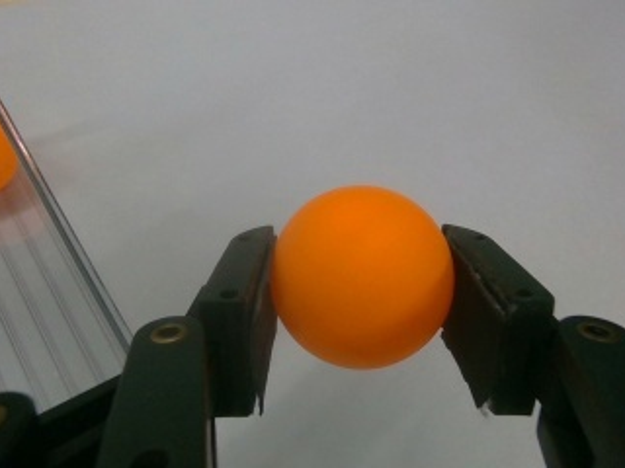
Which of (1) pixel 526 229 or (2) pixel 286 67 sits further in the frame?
(2) pixel 286 67

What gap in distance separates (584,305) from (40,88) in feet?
1.056

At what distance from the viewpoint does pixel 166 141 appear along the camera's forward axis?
23.2 cm

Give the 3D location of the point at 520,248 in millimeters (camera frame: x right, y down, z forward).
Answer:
(119, 8, 240)

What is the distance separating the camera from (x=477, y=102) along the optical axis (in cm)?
29.6

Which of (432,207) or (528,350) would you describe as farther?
(432,207)

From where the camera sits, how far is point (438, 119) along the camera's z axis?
280 millimetres

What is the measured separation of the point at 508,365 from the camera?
71 millimetres

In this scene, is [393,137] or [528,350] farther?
[393,137]

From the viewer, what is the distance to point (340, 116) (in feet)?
0.870

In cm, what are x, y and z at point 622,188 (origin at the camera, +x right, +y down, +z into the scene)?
(20.7, -3.1, 28.0)

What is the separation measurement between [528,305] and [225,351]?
0.051m

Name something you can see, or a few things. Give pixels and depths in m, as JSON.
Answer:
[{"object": "tray wall", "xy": [49, 234], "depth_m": 0.195}, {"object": "ball", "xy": [362, 275], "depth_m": 0.068}]

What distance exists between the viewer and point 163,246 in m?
0.202

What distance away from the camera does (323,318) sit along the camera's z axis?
74 millimetres

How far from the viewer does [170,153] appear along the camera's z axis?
0.228 m

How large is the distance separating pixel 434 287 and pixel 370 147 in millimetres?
192

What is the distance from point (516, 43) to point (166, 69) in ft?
0.893
